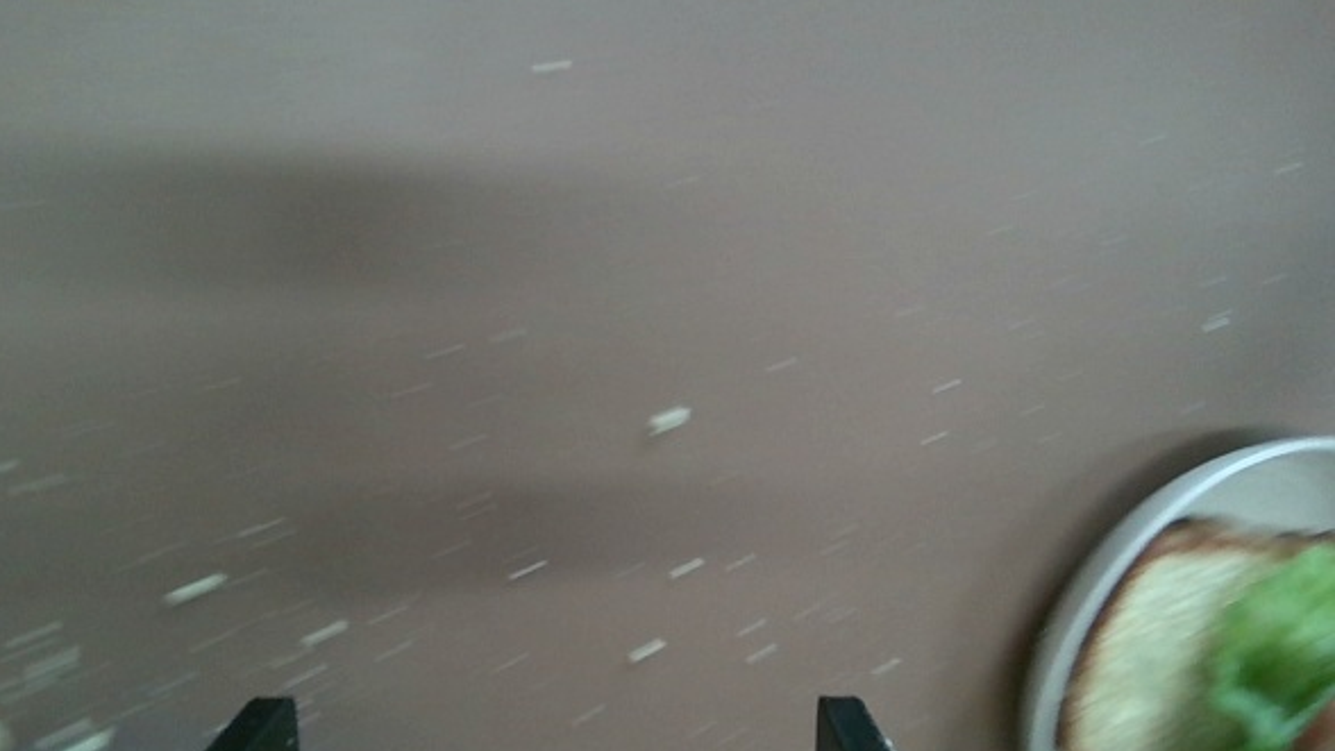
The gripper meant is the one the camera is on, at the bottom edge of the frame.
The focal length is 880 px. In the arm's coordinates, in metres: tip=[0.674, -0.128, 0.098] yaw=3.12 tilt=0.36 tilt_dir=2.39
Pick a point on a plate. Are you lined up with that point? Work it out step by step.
Plate: at (1277, 486)
Where the gripper would land: (487, 492)
Offset right in the image ≈ 0.313 m
Offset up in the image ≈ -0.042 m
Image right, in the arm's axes = (cos(yaw), sin(yaw)) = (cos(3.12), sin(3.12)) = (-1.000, 0.022)
Image up, in the arm's axes = (-sin(yaw), cos(yaw)) = (-0.022, -1.000)
Move = offset right * image right + offset up * image up = 0.313 * (-1.000, 0.022) + (-0.042) * (-0.022, -1.000) = (-0.312, 0.049) m
Target = tip + move = (0.674, -0.128) + (-0.312, 0.049) = (0.362, -0.079) m
Distance to move = sqrt((-0.312)^2 + 0.049^2) = 0.316 m
Lined up (within 0.02 m)? 0.316 >= 0.02, so no
